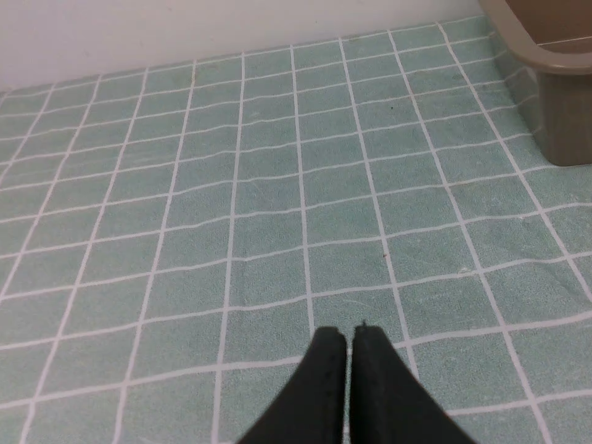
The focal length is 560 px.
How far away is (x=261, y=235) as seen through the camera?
350 millimetres

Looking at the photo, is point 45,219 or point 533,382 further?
point 45,219

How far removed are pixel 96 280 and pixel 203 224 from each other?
7.2 centimetres

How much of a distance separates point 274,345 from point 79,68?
40.7 cm

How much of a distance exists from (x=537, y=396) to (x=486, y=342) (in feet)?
0.111

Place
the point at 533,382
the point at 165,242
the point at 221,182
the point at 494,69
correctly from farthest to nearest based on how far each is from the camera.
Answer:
the point at 494,69
the point at 221,182
the point at 165,242
the point at 533,382

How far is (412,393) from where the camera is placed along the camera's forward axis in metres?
0.085

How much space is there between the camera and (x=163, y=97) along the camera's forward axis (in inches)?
20.15

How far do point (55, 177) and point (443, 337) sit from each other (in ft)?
1.047

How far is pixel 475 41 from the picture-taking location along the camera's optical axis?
498 mm

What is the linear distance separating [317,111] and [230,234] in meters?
0.150

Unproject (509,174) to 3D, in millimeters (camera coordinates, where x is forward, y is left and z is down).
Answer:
(352, -138, -31)

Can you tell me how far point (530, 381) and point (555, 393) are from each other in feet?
0.037

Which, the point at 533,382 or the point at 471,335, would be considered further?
the point at 471,335

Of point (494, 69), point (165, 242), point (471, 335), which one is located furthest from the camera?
point (494, 69)

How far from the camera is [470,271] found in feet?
0.978

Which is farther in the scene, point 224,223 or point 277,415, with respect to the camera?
point 224,223

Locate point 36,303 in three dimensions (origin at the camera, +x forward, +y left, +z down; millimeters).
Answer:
(339, 151, 48)

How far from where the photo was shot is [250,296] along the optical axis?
0.313 meters

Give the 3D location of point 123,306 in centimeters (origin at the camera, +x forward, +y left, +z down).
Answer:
(32.5, 9.8, 4.8)

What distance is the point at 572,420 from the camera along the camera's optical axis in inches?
8.97

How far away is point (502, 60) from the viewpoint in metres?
0.425

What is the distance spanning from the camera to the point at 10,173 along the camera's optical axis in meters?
0.455
